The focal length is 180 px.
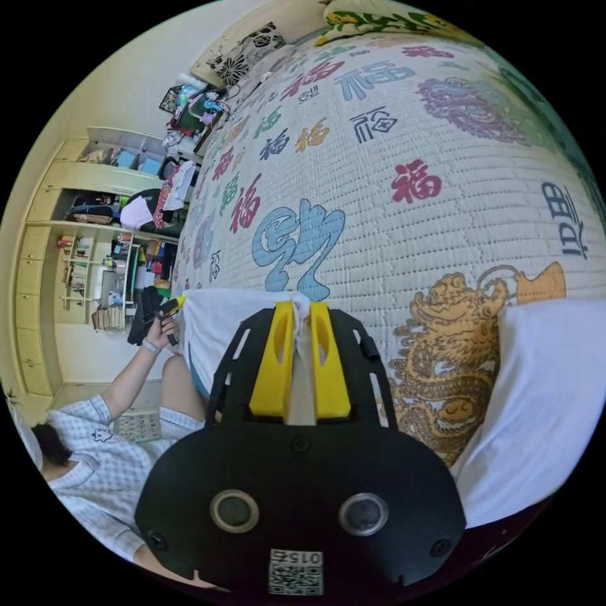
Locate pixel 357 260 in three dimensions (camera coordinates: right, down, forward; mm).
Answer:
(54, -48, 171)

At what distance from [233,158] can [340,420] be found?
69.7 cm

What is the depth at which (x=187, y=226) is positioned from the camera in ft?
2.391

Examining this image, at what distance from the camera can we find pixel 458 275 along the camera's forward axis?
0.356ft

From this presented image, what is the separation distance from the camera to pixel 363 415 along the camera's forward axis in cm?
5.6

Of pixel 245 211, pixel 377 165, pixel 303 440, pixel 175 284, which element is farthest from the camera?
pixel 175 284

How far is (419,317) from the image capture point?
13.0 cm

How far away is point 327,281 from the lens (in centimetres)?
19.4

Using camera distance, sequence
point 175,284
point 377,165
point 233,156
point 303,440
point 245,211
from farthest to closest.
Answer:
point 175,284 → point 233,156 → point 245,211 → point 377,165 → point 303,440

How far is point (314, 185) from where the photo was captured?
210mm

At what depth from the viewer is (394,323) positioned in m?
0.145

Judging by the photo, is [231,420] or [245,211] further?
[245,211]

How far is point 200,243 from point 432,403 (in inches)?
27.06

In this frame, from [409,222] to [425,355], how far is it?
0.387 ft

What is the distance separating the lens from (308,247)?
8.32 inches

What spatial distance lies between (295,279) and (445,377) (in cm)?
19.4

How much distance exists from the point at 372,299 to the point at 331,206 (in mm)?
122

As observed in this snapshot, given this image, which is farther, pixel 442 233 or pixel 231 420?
pixel 442 233

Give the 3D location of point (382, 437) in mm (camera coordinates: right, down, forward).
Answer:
(25, 42, 45)

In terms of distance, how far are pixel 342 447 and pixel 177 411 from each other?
720 mm

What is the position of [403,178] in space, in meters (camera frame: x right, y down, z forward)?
(0.100, -0.130, 0.134)

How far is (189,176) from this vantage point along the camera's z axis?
1.106m
